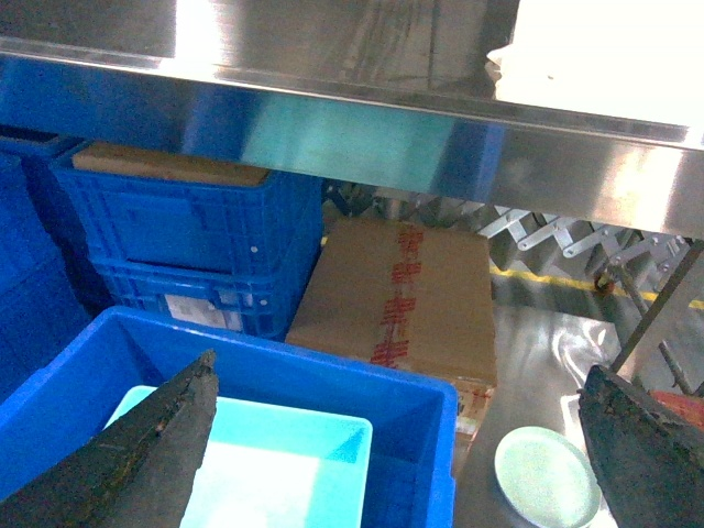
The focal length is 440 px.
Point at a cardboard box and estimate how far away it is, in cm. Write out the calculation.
Position in the image: (101, 156)
Edges: (74, 154), (265, 178)
Size in pixels = sqrt((265 - 74)^2 + (178 - 154)^2) = 193 px
Physical size: about 27.9 cm
Distance = focal length * physical size / size in pixels = 440 * 27.9 / 193 = 63.6 cm
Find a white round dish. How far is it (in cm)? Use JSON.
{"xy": [546, 479], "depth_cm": 80.7}
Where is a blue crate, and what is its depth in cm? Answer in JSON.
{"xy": [233, 230], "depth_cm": 64.3}
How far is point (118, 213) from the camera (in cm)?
64.9
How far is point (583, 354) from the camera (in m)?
1.030
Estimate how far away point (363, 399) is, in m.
0.559
